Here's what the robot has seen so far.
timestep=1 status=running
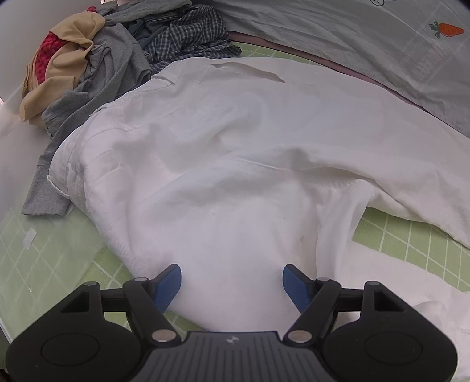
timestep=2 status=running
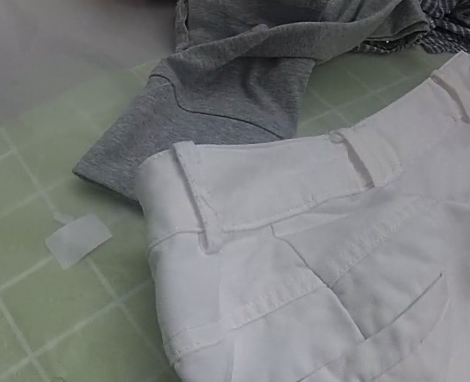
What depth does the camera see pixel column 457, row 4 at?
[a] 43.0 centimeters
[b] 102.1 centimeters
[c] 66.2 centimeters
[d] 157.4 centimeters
a
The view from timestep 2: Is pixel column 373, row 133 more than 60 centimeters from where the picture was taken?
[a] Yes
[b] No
b
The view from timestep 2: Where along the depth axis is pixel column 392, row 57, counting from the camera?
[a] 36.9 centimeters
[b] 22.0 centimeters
a
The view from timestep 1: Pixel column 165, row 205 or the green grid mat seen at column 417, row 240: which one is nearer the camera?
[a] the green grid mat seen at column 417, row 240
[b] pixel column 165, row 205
b
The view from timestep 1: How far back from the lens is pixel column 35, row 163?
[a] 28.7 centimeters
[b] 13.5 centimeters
a
